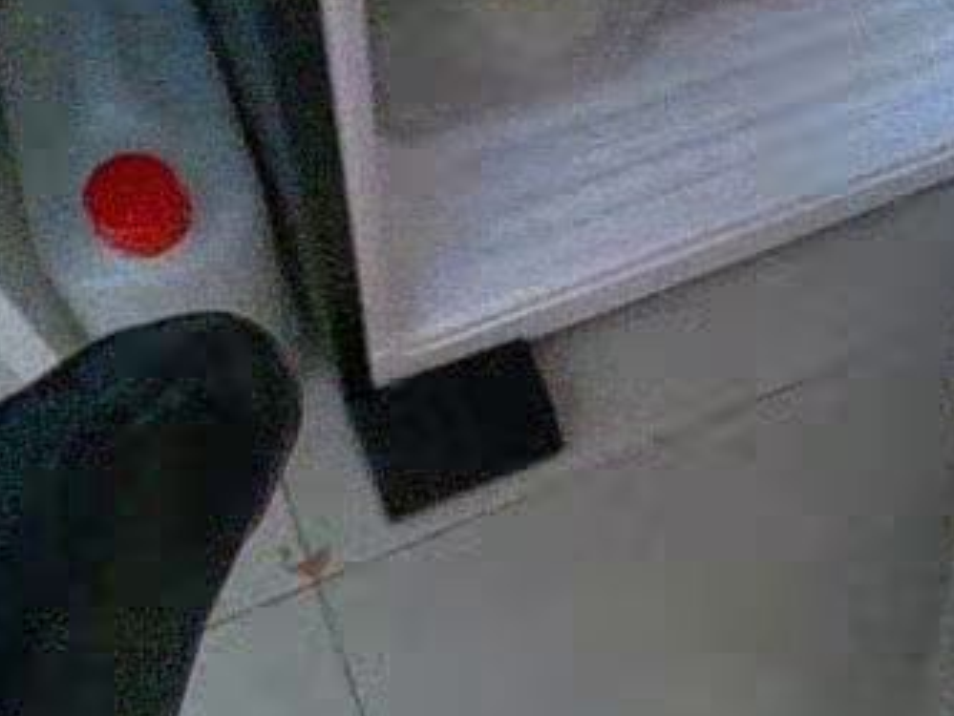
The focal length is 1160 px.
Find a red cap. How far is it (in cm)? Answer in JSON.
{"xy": [136, 170], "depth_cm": 49.9}
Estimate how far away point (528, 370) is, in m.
0.65
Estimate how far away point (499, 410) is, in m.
0.64
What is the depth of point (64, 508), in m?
0.07
